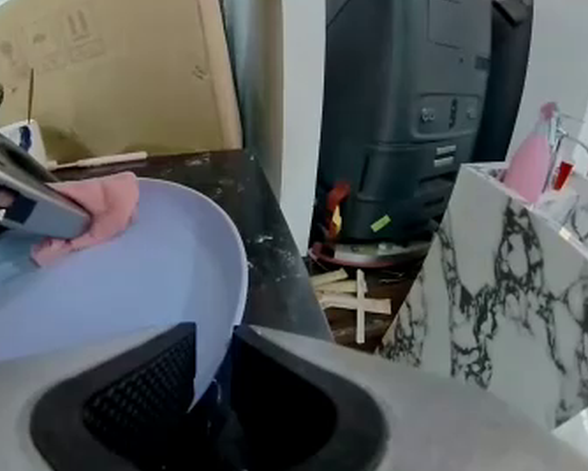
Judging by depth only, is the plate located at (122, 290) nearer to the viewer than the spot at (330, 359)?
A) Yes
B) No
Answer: B
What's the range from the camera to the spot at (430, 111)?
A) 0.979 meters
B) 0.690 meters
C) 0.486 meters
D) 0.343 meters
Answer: B
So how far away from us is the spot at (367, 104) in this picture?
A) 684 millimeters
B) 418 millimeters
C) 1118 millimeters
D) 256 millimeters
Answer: A
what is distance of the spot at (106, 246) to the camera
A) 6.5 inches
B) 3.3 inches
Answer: A
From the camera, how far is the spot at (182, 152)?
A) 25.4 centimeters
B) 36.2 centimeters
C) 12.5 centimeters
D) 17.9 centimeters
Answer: B
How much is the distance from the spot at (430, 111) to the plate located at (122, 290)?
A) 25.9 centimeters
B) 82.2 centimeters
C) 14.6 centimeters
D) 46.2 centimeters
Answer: B
